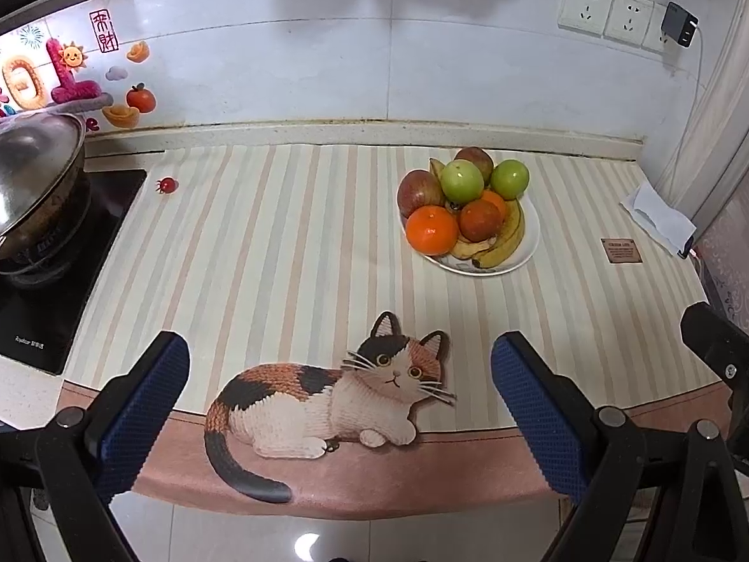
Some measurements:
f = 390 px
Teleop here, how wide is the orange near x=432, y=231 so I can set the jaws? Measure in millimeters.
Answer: Roughly 65 mm
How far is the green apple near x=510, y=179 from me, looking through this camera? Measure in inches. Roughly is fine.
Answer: Roughly 19 in
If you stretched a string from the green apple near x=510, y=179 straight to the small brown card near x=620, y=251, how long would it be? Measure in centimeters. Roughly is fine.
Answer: Roughly 24 cm
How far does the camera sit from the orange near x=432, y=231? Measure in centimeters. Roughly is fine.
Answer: Roughly 45 cm
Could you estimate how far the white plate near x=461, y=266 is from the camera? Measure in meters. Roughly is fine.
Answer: Roughly 0.49 m
